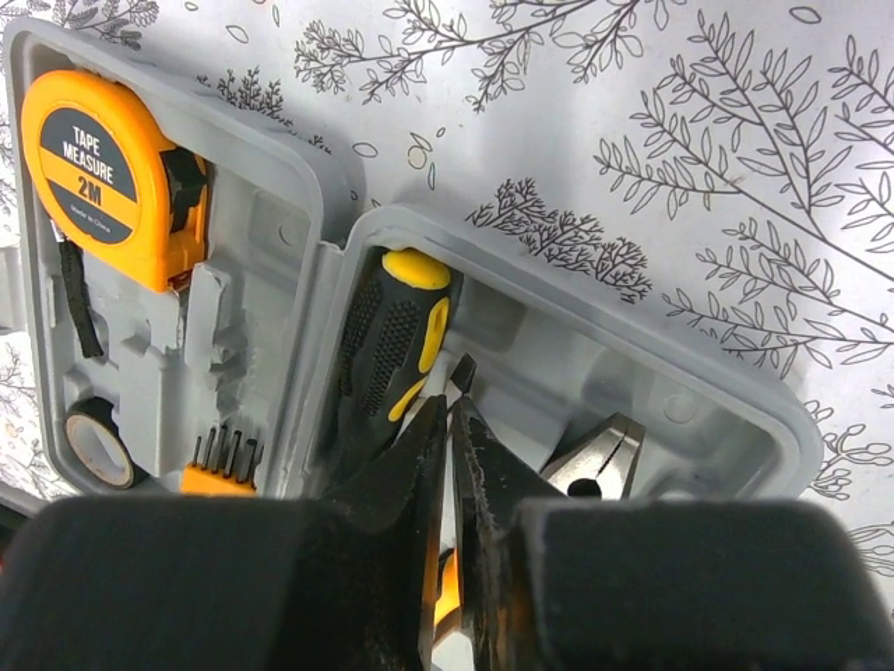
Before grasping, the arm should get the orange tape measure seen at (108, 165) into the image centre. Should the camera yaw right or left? left
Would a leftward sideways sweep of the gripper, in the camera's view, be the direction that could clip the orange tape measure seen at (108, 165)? yes
